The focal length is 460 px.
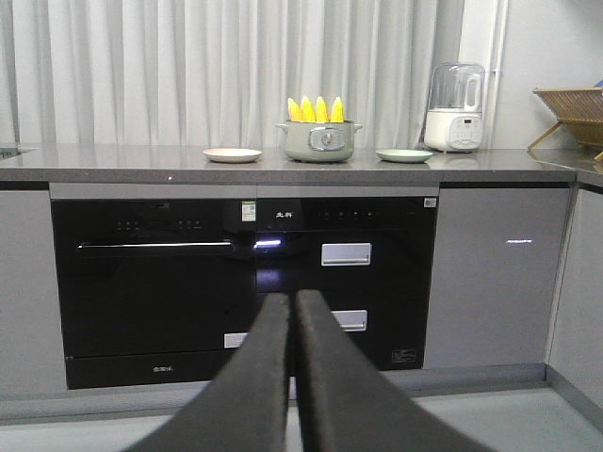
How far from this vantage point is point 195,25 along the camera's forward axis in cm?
186.6

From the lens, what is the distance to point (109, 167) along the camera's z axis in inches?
53.39

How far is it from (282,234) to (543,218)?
879mm

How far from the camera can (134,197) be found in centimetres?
137.1

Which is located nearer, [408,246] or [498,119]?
[408,246]

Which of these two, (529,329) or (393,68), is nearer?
(529,329)

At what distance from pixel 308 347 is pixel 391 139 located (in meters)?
2.080

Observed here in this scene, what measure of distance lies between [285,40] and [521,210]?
1.098m

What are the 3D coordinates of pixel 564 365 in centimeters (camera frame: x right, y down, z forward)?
(94.8, 56.5, 165.0)

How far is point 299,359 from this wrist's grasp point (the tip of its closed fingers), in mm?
14

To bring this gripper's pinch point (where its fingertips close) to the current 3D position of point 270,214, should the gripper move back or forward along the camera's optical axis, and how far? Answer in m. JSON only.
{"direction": "forward", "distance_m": 1.326}

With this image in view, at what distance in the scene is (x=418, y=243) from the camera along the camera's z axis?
154.2cm

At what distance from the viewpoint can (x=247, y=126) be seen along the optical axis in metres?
1.990

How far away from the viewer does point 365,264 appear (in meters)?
1.534

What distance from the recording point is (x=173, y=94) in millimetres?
1923

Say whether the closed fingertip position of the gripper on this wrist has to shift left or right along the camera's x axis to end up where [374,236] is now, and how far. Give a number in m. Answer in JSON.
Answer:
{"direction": "right", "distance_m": 0.262}

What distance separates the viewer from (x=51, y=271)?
1378mm

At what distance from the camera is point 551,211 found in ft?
5.171

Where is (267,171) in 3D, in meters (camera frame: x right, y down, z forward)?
(-0.080, -0.100, 1.405)

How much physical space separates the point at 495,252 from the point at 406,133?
0.726m

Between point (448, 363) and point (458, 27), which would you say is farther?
point (458, 27)

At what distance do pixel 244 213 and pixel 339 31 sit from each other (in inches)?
38.62

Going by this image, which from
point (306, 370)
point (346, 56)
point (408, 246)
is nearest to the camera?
point (306, 370)

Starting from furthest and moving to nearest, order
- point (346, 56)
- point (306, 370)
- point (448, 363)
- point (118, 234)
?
point (346, 56) > point (448, 363) > point (118, 234) > point (306, 370)

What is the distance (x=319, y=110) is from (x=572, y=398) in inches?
52.45

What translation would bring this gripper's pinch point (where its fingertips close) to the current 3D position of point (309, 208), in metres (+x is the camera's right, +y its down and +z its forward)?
(0.050, -0.018, 1.341)

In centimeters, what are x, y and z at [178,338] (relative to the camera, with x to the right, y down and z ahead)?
(-36.7, 42.7, 149.2)
